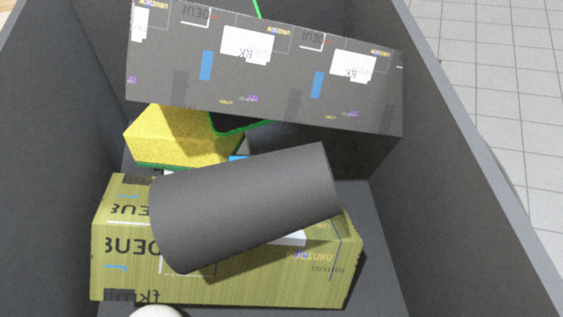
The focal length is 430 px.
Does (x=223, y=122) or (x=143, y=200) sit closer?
(x=143, y=200)

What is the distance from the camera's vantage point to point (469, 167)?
0.730 feet

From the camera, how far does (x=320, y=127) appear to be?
0.533m

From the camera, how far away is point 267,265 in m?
0.326

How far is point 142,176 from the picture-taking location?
35.9 centimetres

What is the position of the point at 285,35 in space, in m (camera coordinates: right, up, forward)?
(0.003, 0.078, 0.272)

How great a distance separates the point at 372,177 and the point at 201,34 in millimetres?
258

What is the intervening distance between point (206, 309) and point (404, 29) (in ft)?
0.963

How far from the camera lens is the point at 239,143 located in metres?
0.412

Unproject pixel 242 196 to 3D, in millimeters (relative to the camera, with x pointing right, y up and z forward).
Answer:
(-22, -21, 241)

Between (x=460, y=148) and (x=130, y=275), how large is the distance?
238 millimetres

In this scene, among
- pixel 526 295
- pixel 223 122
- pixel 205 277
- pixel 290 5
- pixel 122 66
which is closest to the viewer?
pixel 526 295

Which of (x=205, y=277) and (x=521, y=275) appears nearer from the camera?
(x=521, y=275)

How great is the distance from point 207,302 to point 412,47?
0.239 metres

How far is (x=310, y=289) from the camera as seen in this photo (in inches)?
13.49

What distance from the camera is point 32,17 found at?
14.04 inches

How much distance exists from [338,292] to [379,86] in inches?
6.59

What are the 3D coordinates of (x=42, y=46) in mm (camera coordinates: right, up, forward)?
(-204, 95, 366)

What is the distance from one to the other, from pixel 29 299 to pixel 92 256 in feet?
0.180

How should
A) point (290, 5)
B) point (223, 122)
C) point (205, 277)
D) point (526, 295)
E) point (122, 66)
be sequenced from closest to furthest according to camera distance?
point (526, 295) → point (205, 277) → point (223, 122) → point (290, 5) → point (122, 66)

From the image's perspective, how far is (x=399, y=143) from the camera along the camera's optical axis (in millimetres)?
338

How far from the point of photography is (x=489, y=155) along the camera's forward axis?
215 millimetres

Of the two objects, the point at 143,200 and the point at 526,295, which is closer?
the point at 526,295
